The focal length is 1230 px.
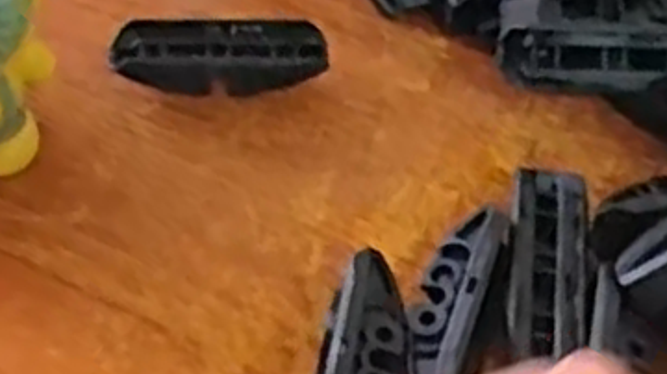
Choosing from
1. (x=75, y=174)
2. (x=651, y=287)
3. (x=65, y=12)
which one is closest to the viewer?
(x=651, y=287)

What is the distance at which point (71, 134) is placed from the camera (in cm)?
40.8

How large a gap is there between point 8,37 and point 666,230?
0.20m

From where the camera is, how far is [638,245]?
357mm

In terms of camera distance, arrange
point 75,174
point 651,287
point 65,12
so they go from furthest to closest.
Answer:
point 65,12, point 75,174, point 651,287

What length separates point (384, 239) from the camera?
0.38 m

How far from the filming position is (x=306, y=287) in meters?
0.38

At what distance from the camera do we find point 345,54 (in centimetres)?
43.6

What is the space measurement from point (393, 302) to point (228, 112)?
10.3cm

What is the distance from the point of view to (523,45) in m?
0.40

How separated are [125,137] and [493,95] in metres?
0.13

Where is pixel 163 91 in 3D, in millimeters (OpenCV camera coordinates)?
(-58, -33, 420)

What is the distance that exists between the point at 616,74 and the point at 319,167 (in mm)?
101

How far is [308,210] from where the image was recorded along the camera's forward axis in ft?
1.28

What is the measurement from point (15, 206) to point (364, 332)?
0.12 m

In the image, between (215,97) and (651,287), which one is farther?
(215,97)

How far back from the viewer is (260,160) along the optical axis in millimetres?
405

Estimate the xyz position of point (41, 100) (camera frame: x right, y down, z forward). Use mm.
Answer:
(-99, -29, 410)

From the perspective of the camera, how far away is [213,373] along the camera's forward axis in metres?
0.35

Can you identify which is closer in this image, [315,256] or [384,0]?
[315,256]

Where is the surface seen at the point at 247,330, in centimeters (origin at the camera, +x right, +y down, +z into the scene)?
(-2.6, 4.2, 36.1)

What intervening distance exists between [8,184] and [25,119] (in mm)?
22

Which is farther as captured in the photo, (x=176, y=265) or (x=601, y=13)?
(x=601, y=13)
